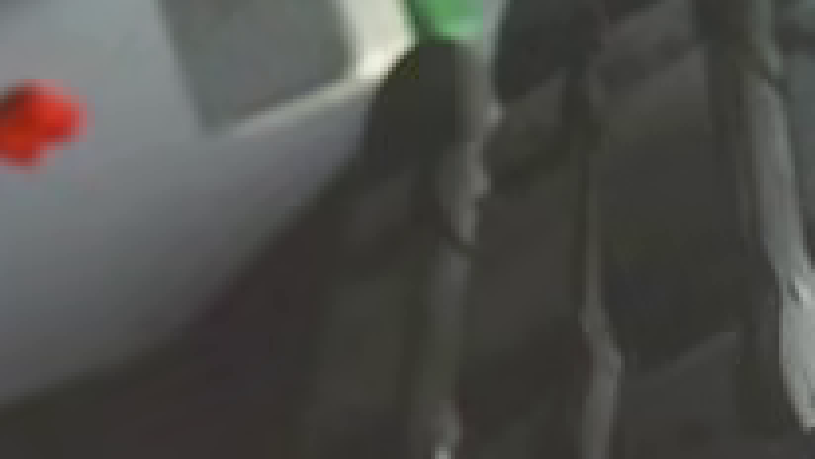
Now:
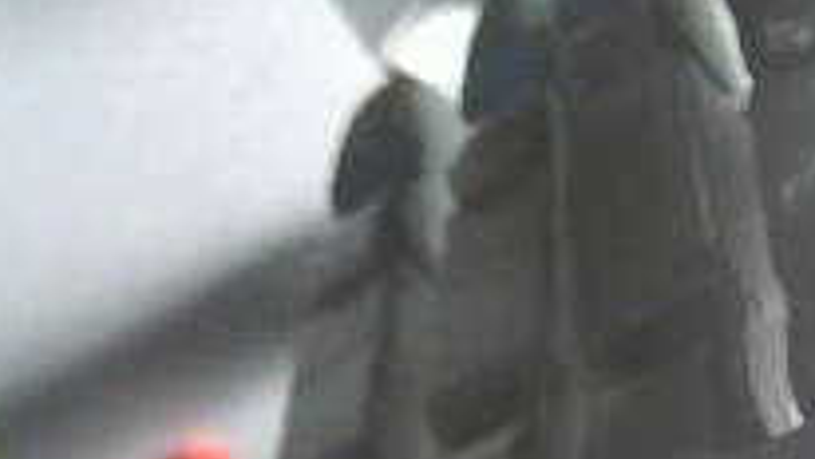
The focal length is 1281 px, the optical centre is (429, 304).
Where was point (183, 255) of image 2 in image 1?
out of view
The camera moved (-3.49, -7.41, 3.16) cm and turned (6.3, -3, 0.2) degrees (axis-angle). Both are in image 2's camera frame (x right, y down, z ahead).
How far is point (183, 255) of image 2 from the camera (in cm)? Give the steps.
Match in image 1: out of view, so can't triangulate
Estimated depth ≈ 28.3 cm
